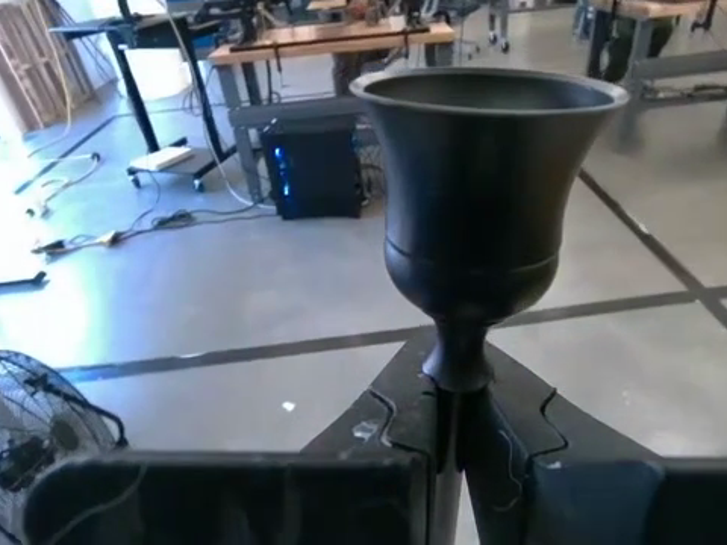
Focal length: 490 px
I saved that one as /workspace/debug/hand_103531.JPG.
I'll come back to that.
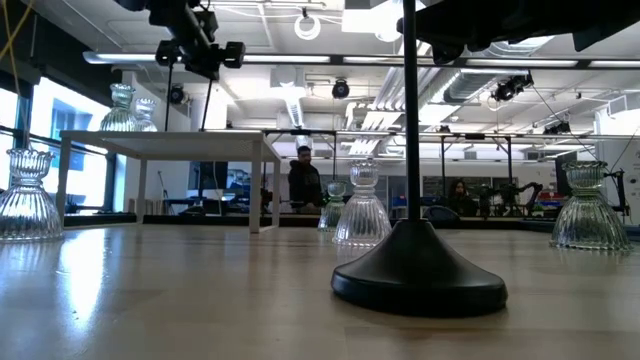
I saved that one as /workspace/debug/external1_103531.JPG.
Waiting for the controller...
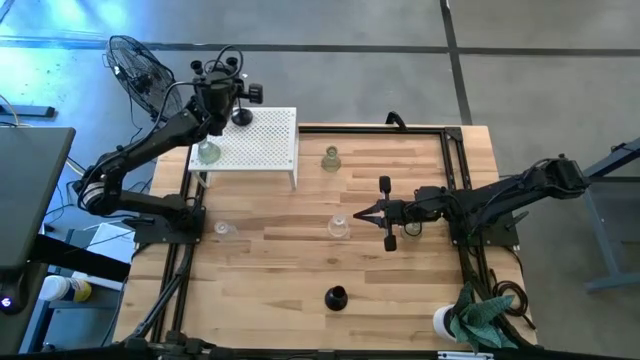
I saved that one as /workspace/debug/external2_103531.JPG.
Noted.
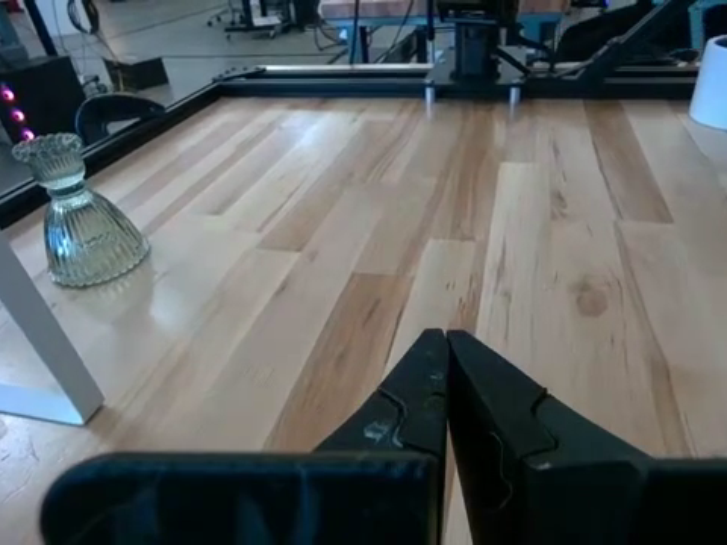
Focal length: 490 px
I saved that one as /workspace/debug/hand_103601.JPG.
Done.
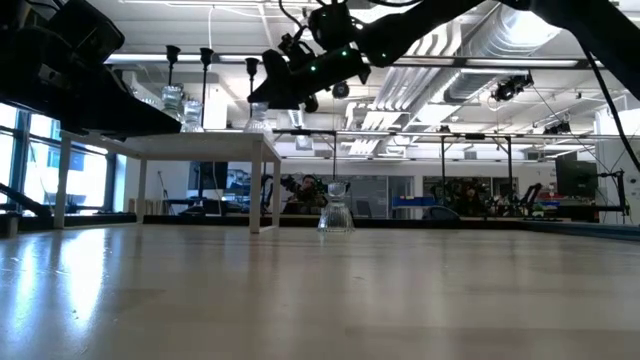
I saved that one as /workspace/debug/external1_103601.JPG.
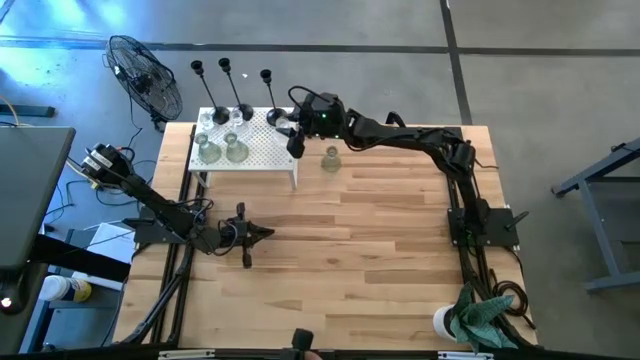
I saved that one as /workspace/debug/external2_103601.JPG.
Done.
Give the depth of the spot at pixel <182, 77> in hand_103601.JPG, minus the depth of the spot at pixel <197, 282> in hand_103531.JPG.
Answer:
1.88 metres
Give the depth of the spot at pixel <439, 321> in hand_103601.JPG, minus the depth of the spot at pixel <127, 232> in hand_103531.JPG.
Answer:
-2.61 metres
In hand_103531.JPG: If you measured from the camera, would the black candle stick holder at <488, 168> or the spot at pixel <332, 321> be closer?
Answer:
the black candle stick holder at <488, 168>
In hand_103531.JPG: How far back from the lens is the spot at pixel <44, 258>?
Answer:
approx. 2.78 metres
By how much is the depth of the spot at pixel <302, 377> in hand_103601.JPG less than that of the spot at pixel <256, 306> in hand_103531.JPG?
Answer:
1.91 metres
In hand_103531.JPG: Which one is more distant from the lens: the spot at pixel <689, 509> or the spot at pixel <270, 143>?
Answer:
the spot at pixel <270, 143>
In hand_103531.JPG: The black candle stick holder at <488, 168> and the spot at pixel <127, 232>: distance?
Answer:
approx. 3.14 metres
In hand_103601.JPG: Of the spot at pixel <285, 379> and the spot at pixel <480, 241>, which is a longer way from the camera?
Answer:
the spot at pixel <480, 241>
